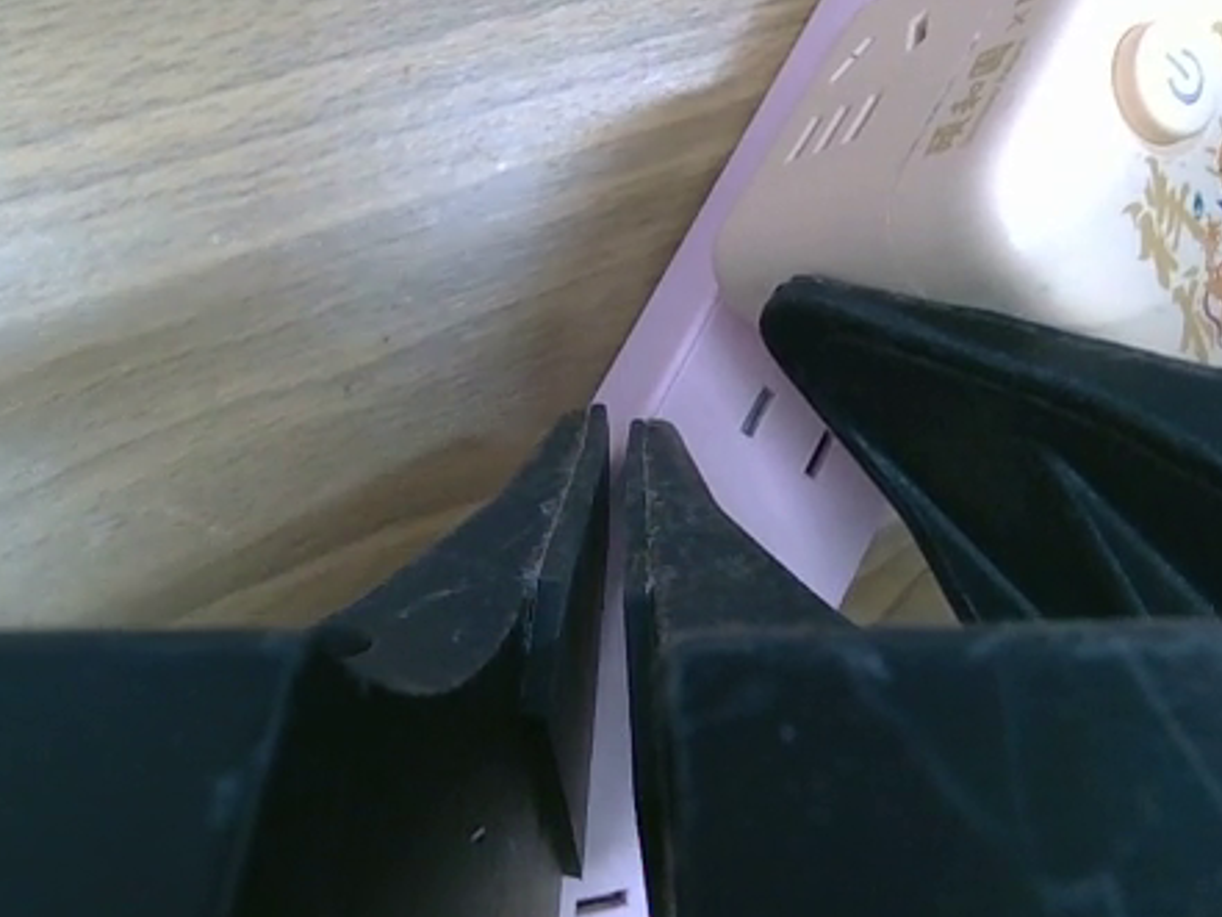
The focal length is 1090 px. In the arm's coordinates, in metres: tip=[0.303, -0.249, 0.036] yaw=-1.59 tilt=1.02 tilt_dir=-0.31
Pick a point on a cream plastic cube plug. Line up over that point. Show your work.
Cream plastic cube plug: at (1101, 126)
Where the gripper would land: (619, 438)
Error right in the image ≈ 0.029 m
Error up in the image ≈ 0.033 m
Image right, in the arm's axes = (cos(yaw), sin(yaw)) = (cos(-1.59), sin(-1.59)) = (-0.019, -1.000)
Image up, in the arm's axes = (-sin(yaw), cos(yaw)) = (1.000, -0.019)
Move = error right × image right + error up × image up = 0.029 × (-0.019, -1.000) + 0.033 × (1.000, -0.019) = (0.032, -0.030) m
New position = tip + move = (0.303, -0.249) + (0.032, -0.030) = (0.335, -0.279) m
Distance to move = √(0.032² + (-0.030)²) = 0.044 m
Lined up before the move (within 0.02 m)? 0.044 ≥ 0.02, so no
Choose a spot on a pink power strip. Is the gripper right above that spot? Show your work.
Pink power strip: at (694, 367)
Where the gripper would land: (619, 438)
Error right in the image ≈ 0.012 m
Error up in the image ≈ 0.009 m
Image right, in the arm's axes = (cos(yaw), sin(yaw)) = (cos(-1.59), sin(-1.59)) = (-0.019, -1.000)
Image up, in the arm's axes = (-sin(yaw), cos(yaw)) = (1.000, -0.019)
Move = error right × image right + error up × image up = 0.012 × (-0.019, -1.000) + 0.009 × (1.000, -0.019) = (0.009, -0.012) m
New position = tip + move = (0.303, -0.249) + (0.009, -0.012) = (0.312, -0.261) m
Distance to move = √(0.009² + (-0.012)²) = 0.015 m
Lined up (within 0.02 m)? 0.015 < 0.02, so yes
